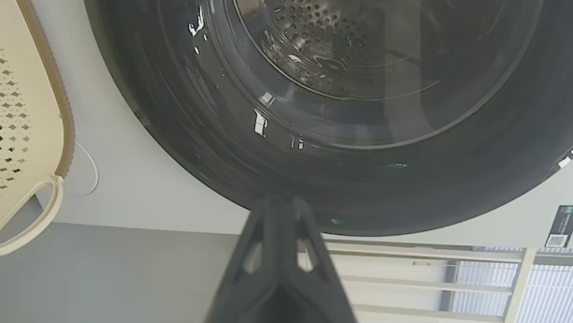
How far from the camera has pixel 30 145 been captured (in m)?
0.48

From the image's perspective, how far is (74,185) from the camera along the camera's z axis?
0.56 m

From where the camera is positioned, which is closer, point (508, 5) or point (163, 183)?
point (508, 5)

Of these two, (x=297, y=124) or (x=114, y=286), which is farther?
(x=114, y=286)

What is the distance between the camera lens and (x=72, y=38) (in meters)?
0.44

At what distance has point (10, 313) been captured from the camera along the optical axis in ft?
1.90

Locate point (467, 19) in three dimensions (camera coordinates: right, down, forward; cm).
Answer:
(15.5, -12.1, 37.6)

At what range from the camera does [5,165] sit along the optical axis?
0.48 m

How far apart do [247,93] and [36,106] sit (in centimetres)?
22.6

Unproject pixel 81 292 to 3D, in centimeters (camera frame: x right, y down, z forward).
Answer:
(-31.6, 20.3, 72.4)

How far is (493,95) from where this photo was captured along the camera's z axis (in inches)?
15.54

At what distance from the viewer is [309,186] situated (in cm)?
46.0

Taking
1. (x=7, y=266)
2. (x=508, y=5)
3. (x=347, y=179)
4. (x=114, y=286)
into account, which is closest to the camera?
(x=508, y=5)

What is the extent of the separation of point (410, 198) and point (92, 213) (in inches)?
15.53

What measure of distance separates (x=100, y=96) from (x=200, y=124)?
129 millimetres

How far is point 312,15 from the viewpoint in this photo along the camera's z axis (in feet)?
1.37

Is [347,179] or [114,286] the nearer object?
[347,179]

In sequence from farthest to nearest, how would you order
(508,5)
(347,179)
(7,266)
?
(7,266) > (347,179) > (508,5)

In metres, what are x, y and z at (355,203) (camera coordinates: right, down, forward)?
(0.070, 0.042, 0.459)

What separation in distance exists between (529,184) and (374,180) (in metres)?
0.14

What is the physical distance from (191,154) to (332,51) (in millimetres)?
169

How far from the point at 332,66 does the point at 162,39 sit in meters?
0.16

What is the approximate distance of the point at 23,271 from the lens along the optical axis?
1.962ft
